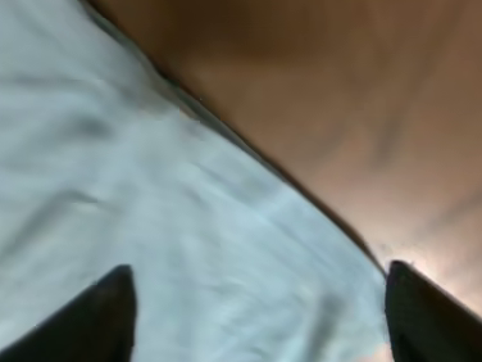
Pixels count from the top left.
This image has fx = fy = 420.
Operator: From the fingertips, how far forward (along the gripper axis) is the thin fabric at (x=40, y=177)? Answer in millimetres.
Robot: approximately 93 mm
Operator: sideways move needed to align with the thin fabric? Answer in millimetres.
Robot: left: 100 mm
